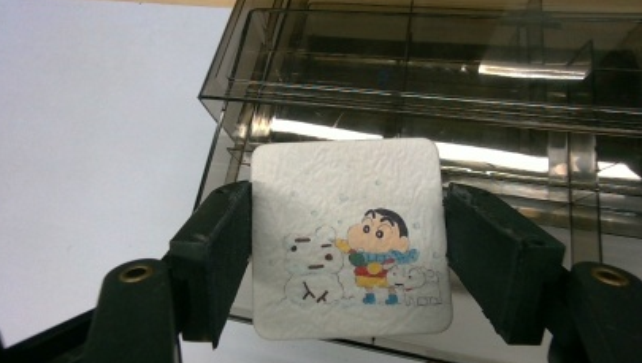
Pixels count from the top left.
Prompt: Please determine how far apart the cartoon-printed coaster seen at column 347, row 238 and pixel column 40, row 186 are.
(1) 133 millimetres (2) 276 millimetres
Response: (2) 276 millimetres

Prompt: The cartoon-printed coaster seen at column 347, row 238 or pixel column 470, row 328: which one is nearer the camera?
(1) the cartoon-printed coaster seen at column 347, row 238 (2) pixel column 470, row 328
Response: (1) the cartoon-printed coaster seen at column 347, row 238

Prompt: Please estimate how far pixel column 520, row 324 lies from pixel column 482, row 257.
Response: 15 millimetres

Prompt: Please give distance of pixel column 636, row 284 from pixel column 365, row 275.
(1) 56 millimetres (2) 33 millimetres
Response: (1) 56 millimetres

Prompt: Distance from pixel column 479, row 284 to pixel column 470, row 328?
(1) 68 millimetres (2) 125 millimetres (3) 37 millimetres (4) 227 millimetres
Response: (2) 125 millimetres

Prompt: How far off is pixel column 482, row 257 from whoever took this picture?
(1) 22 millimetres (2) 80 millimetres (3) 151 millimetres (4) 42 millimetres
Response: (2) 80 millimetres

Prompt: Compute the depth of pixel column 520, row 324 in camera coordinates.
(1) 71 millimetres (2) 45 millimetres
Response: (1) 71 millimetres

